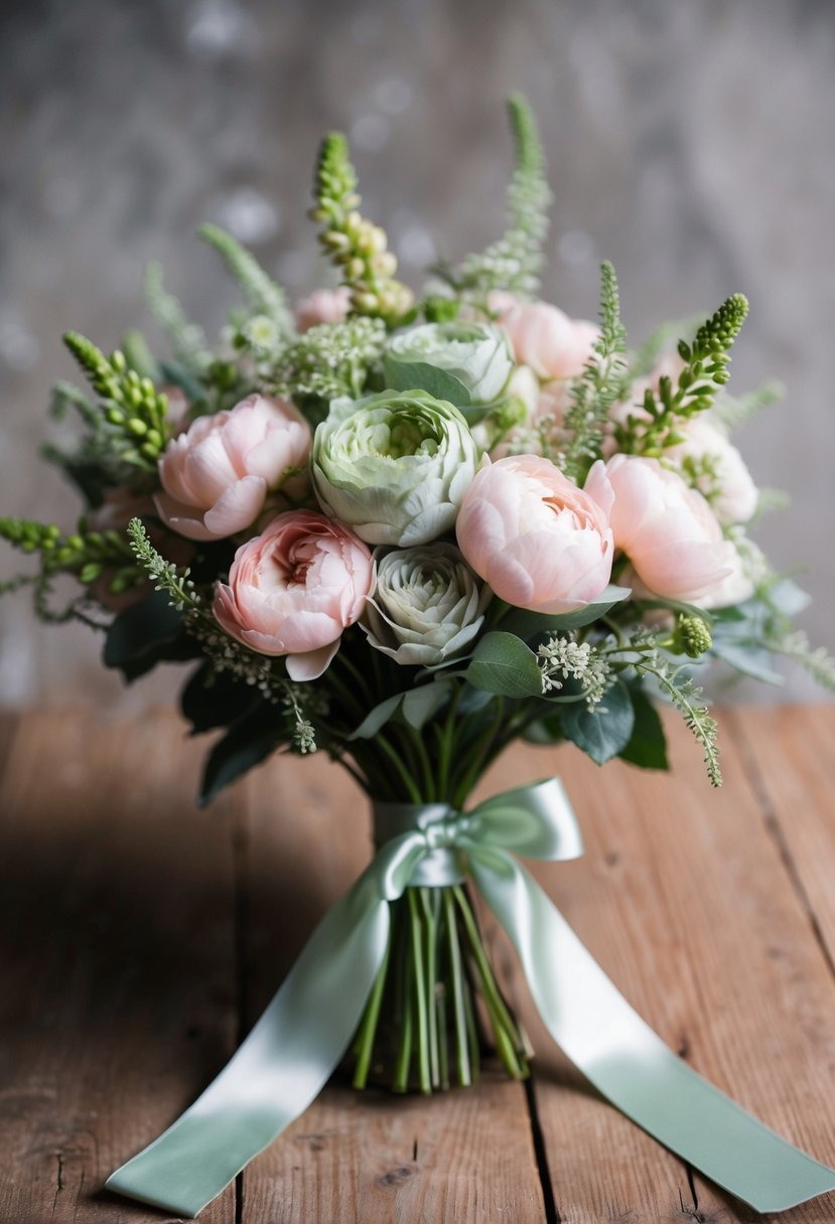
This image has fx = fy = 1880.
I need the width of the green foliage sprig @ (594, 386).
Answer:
0.8 in
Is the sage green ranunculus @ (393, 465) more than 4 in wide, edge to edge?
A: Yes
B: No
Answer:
B
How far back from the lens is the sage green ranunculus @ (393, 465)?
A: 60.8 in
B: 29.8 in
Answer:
B
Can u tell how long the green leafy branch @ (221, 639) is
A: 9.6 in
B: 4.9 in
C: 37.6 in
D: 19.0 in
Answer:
B
